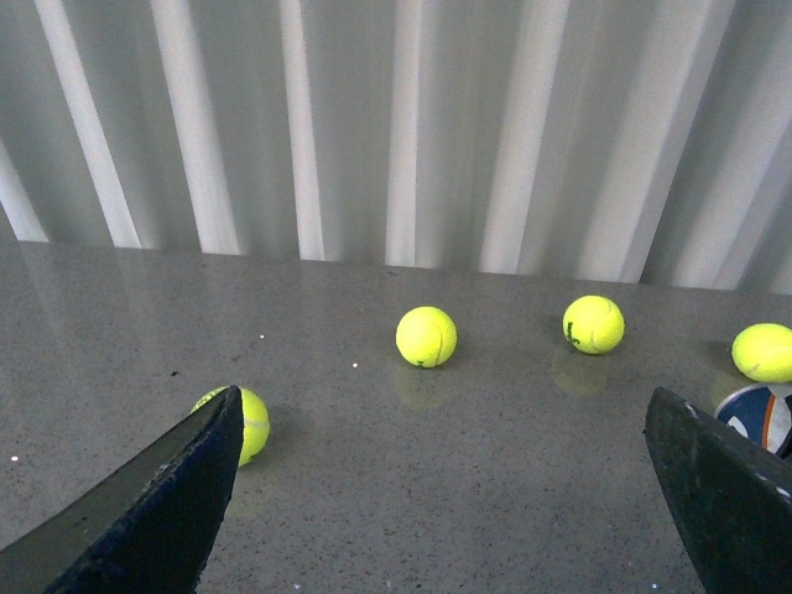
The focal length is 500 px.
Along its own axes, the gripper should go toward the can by 289 millimetres to the right and 208 millimetres down.
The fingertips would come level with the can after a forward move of 226 millimetres.
